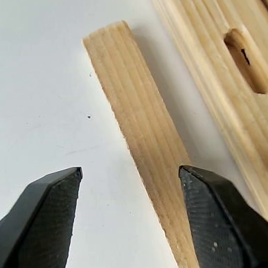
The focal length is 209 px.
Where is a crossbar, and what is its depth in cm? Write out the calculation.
Location: (145, 138)
Endpoints: (138, 171), (186, 151)
Apparent size = √((186 - 138)² + (171 - 151)²) = 52 px
True size ≈ 2.7 cm
Depth = focal length × true size / apparent size = 209 × 2.7 / 52 = 10.9 cm
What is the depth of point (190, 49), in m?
0.11
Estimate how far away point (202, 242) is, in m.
0.08
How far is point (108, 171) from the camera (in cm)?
11.4
